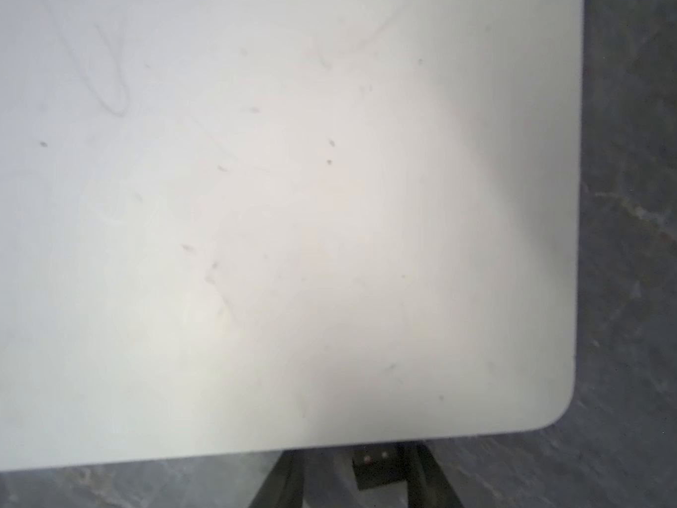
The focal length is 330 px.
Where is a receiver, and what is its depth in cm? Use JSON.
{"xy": [375, 470], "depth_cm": 9.2}
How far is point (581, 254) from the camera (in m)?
0.087
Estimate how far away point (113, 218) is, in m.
0.076
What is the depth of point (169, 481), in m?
0.096
